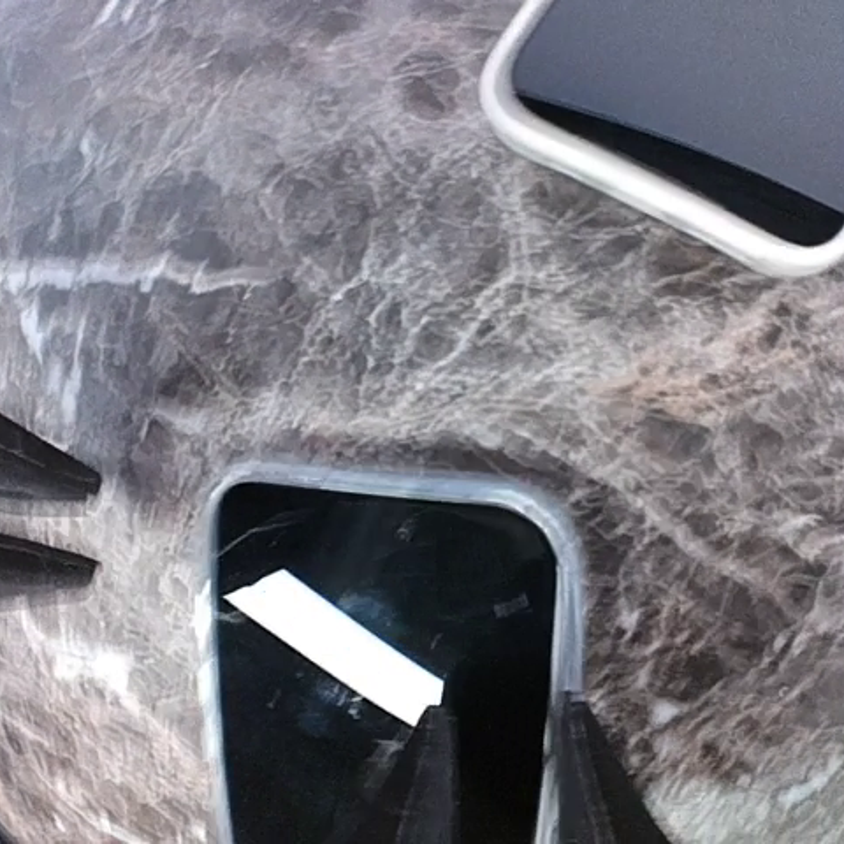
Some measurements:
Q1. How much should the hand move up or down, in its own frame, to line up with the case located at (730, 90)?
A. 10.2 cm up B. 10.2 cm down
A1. A. 10.2 cm up

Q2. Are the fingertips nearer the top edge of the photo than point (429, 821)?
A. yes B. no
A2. A. yes

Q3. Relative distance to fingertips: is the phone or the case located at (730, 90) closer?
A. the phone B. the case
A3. A. the phone

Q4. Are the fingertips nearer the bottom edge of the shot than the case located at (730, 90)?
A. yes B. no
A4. A. yes

